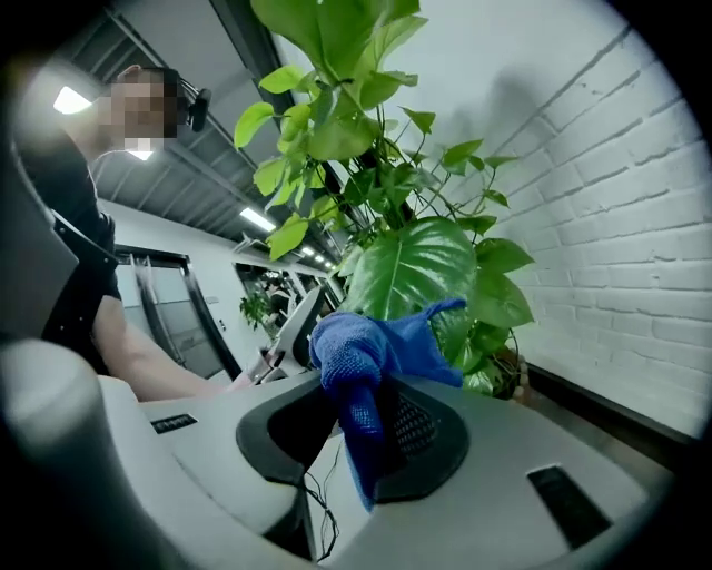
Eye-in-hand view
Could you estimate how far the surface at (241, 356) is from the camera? Roughly 2215 millimeters from the viewpoint.
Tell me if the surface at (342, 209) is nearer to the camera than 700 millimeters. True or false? true
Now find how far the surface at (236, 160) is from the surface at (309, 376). That's roughly 3145 millimeters.
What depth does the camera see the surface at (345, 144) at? It's roughly 200 millimeters from the lens.
